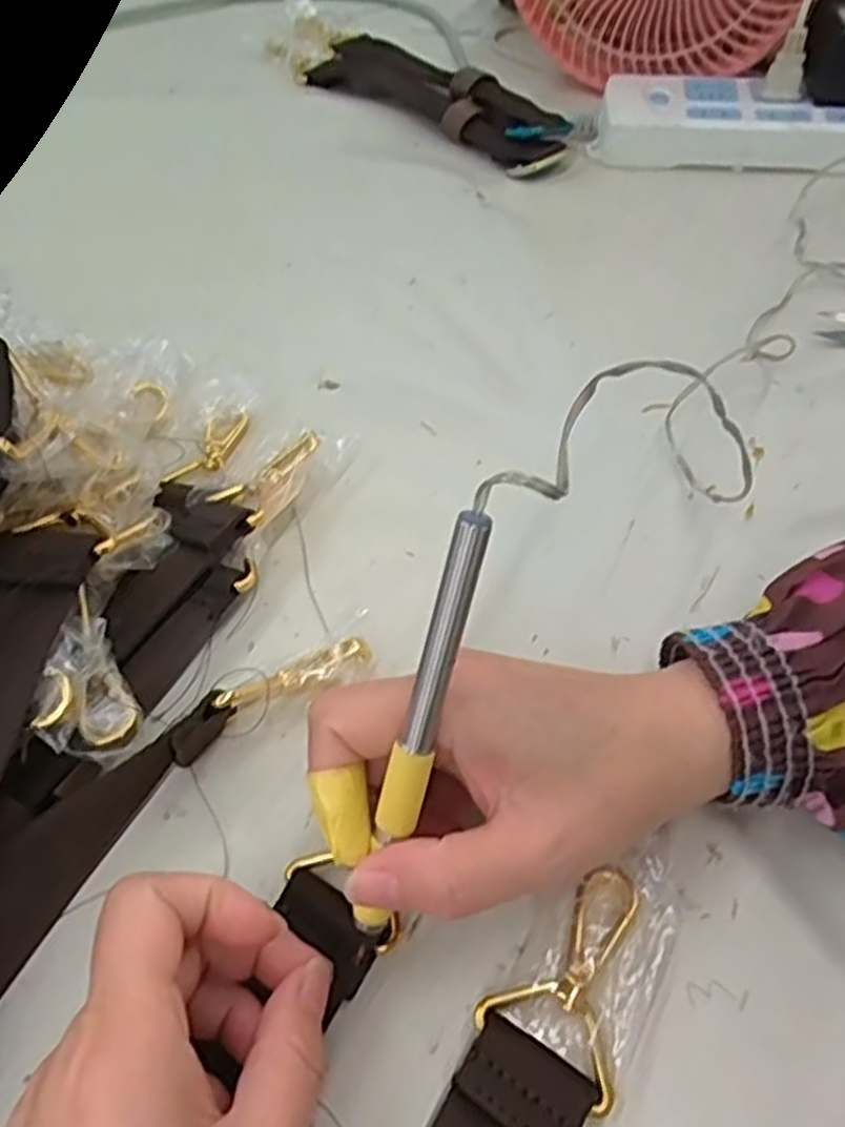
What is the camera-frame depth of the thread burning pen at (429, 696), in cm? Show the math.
Edges: (480, 513), (365, 930)
True span across the line of sight ≈ 11.5 cm
Span in pixels = sqrt((480 - 365)^2 + (930 - 513)^2) = 433 px
Focal length ≈ 810 px
Depth = focal length * true span / span in pixels = 810 * 11.5 / 433 = 21.5 cm
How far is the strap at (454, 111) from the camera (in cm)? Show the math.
Edges: (329, 47), (566, 152)
True span across the line of sight ≈ 18.8 cm
Span in pixels = sqrt((566 - 329)^2 + (152 - 47)^2) = 259 px
Depth = focal length * true span / span in pixels = 810 * 18.8 / 259 = 58.8 cm
